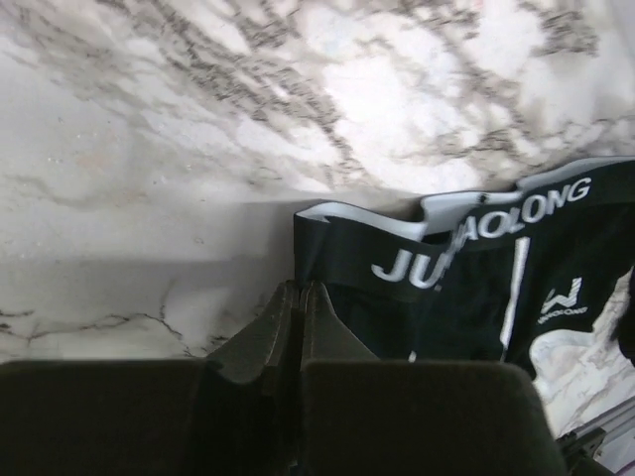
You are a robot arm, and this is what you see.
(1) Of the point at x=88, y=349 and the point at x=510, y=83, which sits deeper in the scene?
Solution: The point at x=510, y=83
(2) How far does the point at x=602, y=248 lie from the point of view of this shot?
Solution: 29.4 cm
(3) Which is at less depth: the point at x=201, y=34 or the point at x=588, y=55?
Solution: The point at x=201, y=34
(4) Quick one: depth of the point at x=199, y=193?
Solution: 13.9 cm
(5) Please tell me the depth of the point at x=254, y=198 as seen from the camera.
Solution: 15.1 cm
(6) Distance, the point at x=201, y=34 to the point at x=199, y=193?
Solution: 5.2 cm
